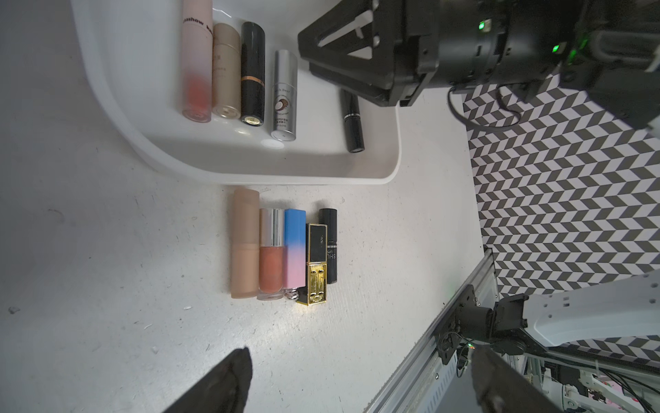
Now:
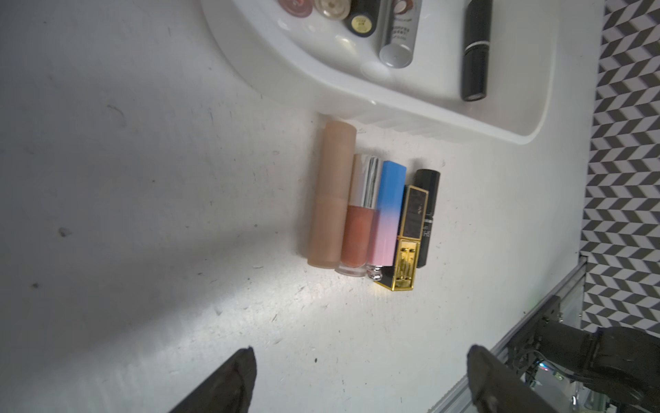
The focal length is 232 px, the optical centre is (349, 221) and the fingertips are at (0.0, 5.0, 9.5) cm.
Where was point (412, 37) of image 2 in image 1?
[291, 123]
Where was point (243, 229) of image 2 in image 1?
[172, 281]
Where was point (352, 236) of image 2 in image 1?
[267, 270]
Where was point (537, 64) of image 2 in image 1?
[389, 127]
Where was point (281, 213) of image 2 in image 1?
[204, 262]
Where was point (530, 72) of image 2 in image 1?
[386, 132]
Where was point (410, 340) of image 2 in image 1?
[338, 345]
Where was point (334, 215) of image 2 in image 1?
[248, 257]
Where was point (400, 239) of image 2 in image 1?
[309, 264]
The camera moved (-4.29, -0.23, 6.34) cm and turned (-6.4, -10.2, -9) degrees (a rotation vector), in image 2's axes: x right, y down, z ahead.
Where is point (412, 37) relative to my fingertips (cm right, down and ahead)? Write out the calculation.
Same point in image 1: (291, 123)
Lens distortion: small
With the camera's turn undone = (291, 123) rotated by (6.4, 10.2, 9) degrees = (350, 89)
Disparity in x = 350 - 412 = -62 px
Pixels from centre = 350 - 349 = 1 px
Depth = (focal length * move right - pixels from centre * move ahead) / disparity = (232 * (-4.29) - 1 * 6.34) / (-62) = (-995.28 - 6.34) / (-62) = -1001.62 / (-62) = 16.2 cm
Right of the camera ~ 4.4 cm
Down from the camera ~ -12.2 cm
From the fingertips = (right, down, depth) - fingertips = (4.4, -12.2, 16.2) - (0.0, 5.0, 9.5) = (4.4, -17.2, 6.7) cm
Between the fingers? no
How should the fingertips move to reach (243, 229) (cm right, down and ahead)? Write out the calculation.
Same point in image 1: (172, 281)
Lens distortion: small, but non-square pixels can throw off triangulation
Depth by eye ~ 13.5 cm
Right of the camera = (x - centre x) * depth / focal length = (243 - 349) * 13.5 / 232 = -6.2 cm
Down from the camera = (y - centre y) * depth / focal length = (229 - 221) * 13.5 / 232 = 0.5 cm
From the fingertips = (right, down, depth) - fingertips = (-6.2, 0.5, 13.5) - (0.0, 5.0, 9.5) = (-6.2, -4.5, 4.0) cm
Between the fingers? no
